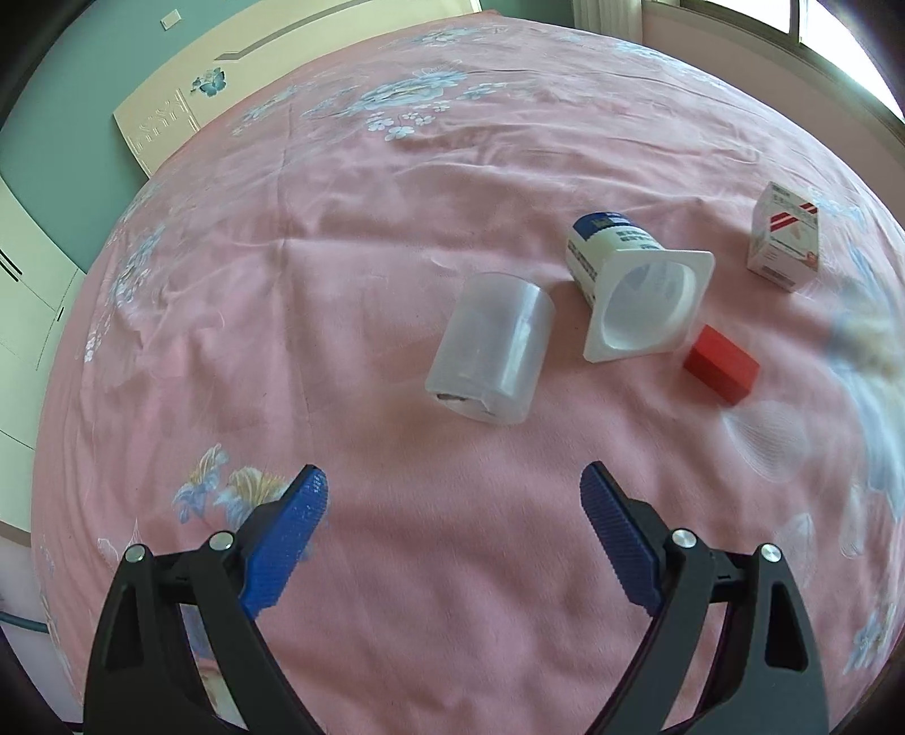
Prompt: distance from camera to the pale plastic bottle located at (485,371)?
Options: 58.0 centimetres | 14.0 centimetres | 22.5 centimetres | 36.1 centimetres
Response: 14.0 centimetres

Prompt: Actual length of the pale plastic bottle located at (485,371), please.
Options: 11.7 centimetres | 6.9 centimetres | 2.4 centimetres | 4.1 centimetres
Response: 6.9 centimetres

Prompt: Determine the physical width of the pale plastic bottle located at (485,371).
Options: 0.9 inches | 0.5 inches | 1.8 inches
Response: 1.8 inches

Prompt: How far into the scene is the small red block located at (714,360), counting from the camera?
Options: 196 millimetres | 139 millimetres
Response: 139 millimetres

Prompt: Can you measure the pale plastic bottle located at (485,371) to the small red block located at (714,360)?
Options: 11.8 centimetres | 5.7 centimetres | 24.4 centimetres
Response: 11.8 centimetres

